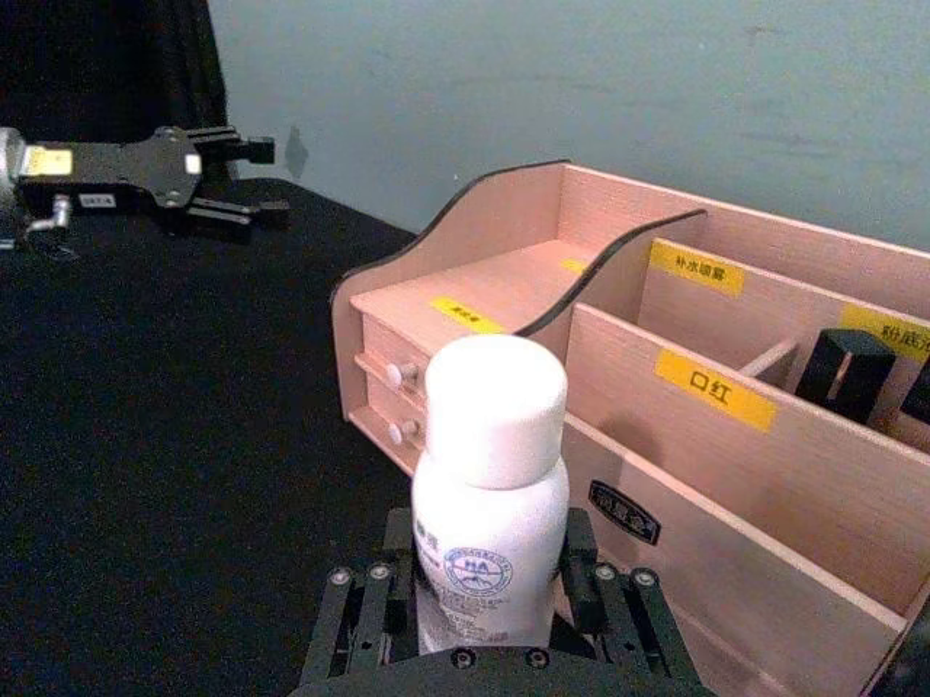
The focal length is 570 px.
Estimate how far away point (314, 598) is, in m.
0.25
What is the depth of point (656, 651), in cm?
11.8
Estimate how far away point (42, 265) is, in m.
0.56
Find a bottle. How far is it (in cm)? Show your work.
Pixel: (488, 497)
Endpoints: (411, 495), (567, 492)
Size in pixels = sqrt((567 - 411)^2 + (495 - 492)^2) = 156 px
Physical size: about 3.8 cm
Depth = focal length * physical size / size in pixels = 570 * 3.8 / 156 = 13.9 cm
